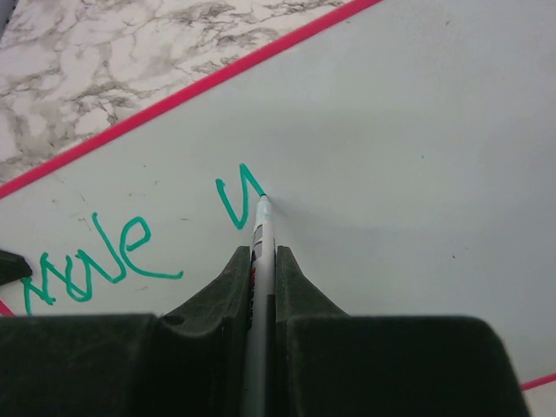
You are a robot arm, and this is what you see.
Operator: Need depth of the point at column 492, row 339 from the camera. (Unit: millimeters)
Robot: about 35 mm
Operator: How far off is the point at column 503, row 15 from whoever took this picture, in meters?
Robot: about 0.156 m
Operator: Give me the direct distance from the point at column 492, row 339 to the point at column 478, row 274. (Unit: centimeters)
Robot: about 20.1 cm
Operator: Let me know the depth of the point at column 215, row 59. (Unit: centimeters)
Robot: about 44.2 cm
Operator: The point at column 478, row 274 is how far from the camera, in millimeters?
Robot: about 207 mm
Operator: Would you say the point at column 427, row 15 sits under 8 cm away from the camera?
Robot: no
